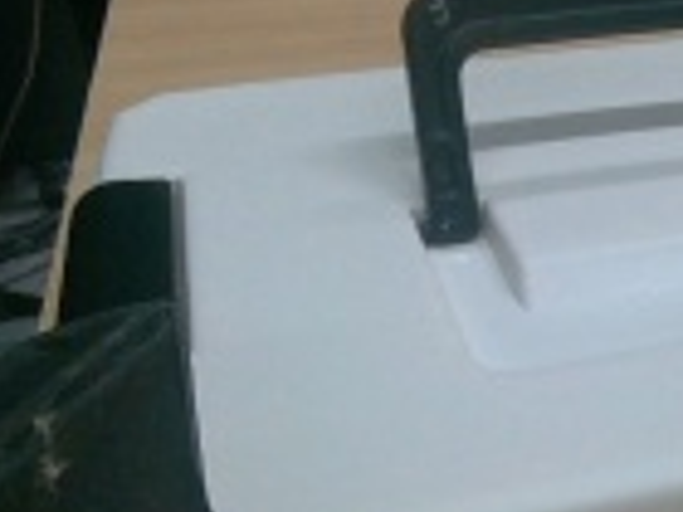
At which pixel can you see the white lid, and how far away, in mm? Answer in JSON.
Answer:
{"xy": [641, 363], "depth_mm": 171}

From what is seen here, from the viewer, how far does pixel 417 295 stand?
197 millimetres

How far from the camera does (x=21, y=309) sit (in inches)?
54.99

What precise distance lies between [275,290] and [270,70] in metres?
0.186

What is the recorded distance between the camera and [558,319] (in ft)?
0.631

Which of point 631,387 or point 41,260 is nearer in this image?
point 631,387

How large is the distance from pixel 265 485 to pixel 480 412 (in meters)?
0.034

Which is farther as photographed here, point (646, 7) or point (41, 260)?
point (41, 260)

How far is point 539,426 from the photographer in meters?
0.162

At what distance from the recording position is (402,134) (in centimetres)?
25.8

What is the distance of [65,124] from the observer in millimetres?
1530

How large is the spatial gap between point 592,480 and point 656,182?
0.298 feet

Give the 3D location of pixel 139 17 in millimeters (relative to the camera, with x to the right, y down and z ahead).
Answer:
(-73, -90, 436)

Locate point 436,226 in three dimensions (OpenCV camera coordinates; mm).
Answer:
(20, -6, 218)

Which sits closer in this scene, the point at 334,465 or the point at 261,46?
the point at 334,465

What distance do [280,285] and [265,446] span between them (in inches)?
1.79

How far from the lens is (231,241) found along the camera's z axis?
222 mm

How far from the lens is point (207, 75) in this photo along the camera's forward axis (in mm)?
377
